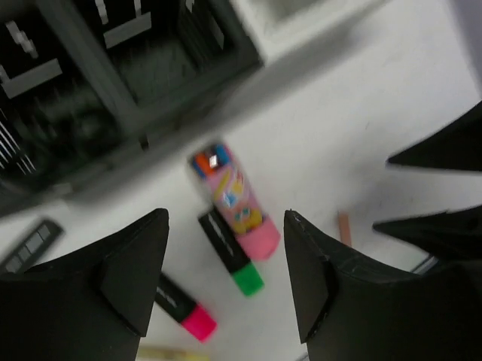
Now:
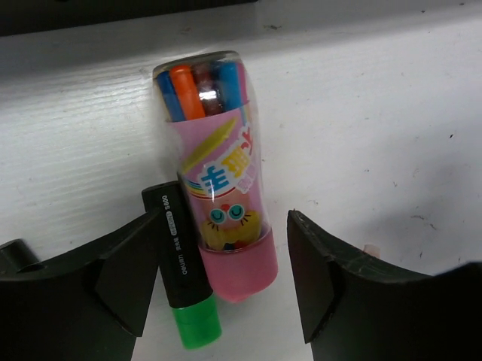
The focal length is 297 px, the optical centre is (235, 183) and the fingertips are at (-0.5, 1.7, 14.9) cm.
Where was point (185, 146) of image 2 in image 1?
[212, 189]
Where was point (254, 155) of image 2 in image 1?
[245, 181]
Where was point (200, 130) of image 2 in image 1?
[216, 179]
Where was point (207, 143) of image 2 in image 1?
[221, 184]
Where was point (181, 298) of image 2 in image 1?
[234, 268]
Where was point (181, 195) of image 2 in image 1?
[218, 214]
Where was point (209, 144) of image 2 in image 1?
[222, 184]
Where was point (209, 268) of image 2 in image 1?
[243, 246]
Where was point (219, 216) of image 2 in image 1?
[238, 216]
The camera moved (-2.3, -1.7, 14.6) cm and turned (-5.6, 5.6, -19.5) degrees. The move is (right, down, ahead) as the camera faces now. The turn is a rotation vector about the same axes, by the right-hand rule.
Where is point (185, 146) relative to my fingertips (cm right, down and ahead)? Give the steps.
In image 1: (212, 189)
Lens distortion: small
Corrected for the turn = (212, 189) rotated by (5.6, -5.6, 19.5) degrees = (187, 147)
Shift in x = 187 - 185 = 2 px, too small to triangulate
Estimated depth ~ 13.4 cm
Right of the camera = (x - centre x) * depth / focal length = (185 - 235) * 13.4 / 297 = -2.3 cm
Down from the camera = (y - centre y) * depth / focal length = (146 - 183) * 13.4 / 297 = -1.7 cm
Offset = (right, down, depth) - fingertips = (-2.3, -1.7, 13.4) - (-0.5, 1.7, 14.9) = (-1.8, -3.4, -1.5) cm
Between the fingers? no
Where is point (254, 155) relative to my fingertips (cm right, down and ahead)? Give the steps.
In image 1: (245, 181)
Lens distortion: small
Corrected for the turn = (245, 181) rotated by (5.6, -5.6, 19.5) degrees = (221, 151)
Shift in x = 221 - 254 = -33 px
Pixels from centre = 221 - 235 = -14 px
Depth = (focal length * move right - pixels from centre * move ahead) / shift = (297 * (-2.3) - (-14) * 14.6) / (-33) = (-683.1 - (-204.4)) / (-33) = -478.7 / (-33) = 14.5 cm
Right of the camera = (x - centre x) * depth / focal length = (254 - 235) * 14.5 / 297 = 0.9 cm
Down from the camera = (y - centre y) * depth / focal length = (155 - 183) * 14.5 / 297 = -1.4 cm
Offset = (right, down, depth) - fingertips = (0.9, -1.4, 14.5) - (-0.5, 1.7, 14.9) = (1.4, -3.1, -0.4) cm
Between the fingers? no
